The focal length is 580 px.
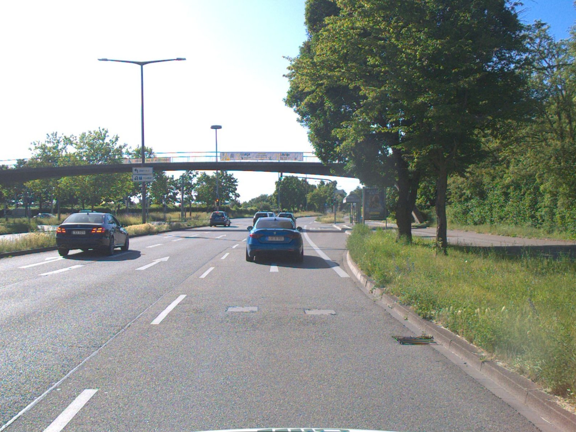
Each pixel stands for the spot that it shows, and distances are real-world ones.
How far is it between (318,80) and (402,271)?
7.07m

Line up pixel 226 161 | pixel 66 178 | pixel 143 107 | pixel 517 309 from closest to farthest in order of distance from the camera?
pixel 517 309 < pixel 143 107 < pixel 226 161 < pixel 66 178

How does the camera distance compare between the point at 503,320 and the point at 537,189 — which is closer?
the point at 503,320

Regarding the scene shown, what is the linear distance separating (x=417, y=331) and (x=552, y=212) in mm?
22505

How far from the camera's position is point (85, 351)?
6.57 meters

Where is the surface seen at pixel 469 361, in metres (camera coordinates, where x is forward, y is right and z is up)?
(6.40, 1.98, -1.52)

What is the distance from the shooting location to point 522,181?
3129 cm

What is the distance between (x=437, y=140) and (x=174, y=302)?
10.7 meters

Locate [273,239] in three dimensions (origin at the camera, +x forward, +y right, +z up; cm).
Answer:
(1799, -44, -70)

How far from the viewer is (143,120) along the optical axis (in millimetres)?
41864

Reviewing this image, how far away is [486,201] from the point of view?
1413 inches

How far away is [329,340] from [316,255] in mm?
15105

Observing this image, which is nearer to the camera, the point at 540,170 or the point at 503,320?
the point at 503,320

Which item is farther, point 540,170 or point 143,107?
point 143,107

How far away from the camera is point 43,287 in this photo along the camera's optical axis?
12290mm

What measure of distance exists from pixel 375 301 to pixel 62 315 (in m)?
5.49

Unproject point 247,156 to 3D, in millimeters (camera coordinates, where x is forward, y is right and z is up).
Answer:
(55757, -3894, 5457)

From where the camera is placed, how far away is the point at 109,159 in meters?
65.8

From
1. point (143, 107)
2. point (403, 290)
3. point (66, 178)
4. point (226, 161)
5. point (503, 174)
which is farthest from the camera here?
point (66, 178)

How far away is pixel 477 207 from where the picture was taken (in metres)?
37.4

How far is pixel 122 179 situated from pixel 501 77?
5218 centimetres

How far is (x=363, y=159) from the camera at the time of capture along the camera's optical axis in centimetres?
2333

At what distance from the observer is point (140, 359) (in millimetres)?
6265
